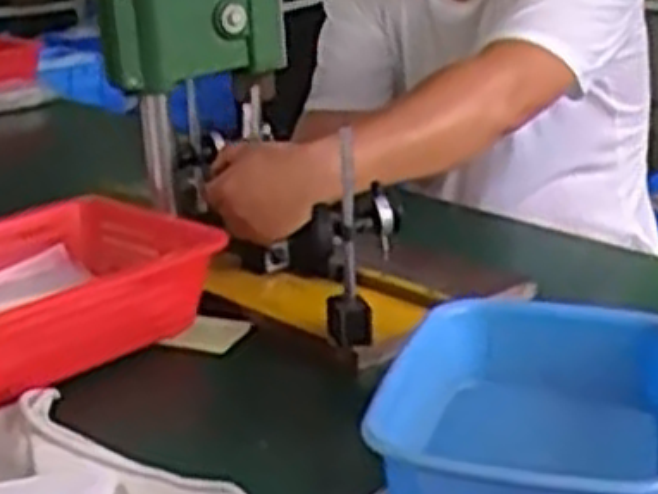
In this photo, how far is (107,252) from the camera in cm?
118.1

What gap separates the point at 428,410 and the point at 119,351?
0.297m

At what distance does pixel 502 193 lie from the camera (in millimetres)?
1502

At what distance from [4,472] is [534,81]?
666 millimetres

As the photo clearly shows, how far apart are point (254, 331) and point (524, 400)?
0.903 feet

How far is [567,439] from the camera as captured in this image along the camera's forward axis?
966 millimetres

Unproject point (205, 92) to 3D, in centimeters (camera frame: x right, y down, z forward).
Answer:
(-12.9, -16.2, 122.4)

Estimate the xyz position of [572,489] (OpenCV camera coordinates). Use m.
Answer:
(0.148, 0.148, 0.742)

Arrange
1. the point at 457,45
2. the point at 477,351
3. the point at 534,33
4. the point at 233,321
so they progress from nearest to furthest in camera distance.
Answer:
the point at 477,351 → the point at 233,321 → the point at 534,33 → the point at 457,45

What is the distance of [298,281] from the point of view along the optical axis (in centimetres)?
119.3

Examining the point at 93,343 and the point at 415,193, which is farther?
the point at 415,193

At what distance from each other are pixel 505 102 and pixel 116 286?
0.460 m

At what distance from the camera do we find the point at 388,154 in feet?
3.786

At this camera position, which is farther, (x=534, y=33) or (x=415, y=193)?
(x=415, y=193)

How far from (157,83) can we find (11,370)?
0.344 m

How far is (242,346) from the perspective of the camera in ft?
3.572

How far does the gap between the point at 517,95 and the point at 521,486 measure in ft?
1.828

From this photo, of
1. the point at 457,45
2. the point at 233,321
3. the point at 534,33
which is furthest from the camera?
the point at 457,45

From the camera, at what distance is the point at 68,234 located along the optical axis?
1157 millimetres

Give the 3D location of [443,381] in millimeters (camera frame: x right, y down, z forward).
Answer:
(90, 105, 944)

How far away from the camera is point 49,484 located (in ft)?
2.664

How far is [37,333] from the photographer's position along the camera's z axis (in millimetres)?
942
